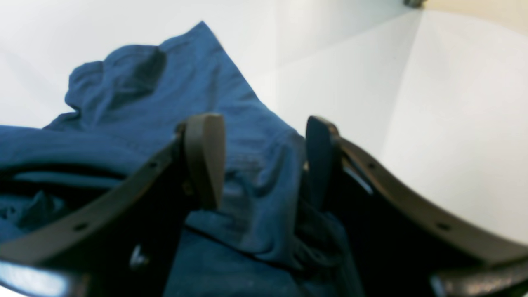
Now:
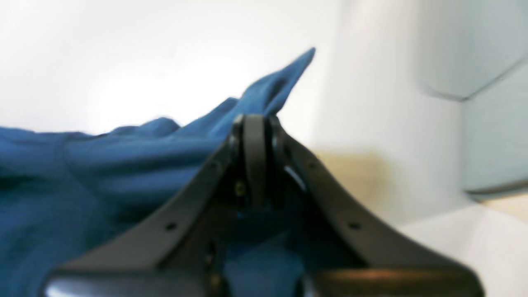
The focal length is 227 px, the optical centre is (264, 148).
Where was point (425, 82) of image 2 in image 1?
out of view
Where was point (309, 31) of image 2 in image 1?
out of view
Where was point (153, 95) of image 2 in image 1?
out of view
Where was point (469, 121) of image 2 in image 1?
out of view
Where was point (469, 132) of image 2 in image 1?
out of view
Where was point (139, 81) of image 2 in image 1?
out of view
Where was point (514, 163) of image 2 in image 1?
out of view
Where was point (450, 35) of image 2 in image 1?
out of view
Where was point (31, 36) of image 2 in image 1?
out of view
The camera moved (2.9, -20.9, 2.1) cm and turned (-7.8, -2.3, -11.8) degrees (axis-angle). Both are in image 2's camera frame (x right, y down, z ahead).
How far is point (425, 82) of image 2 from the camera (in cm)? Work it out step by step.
In image 1: out of view, so can't triangulate
Depth ≈ 24.9 cm
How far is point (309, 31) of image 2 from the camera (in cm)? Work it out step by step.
In image 1: out of view, so can't triangulate
Depth ≈ 26.4 cm
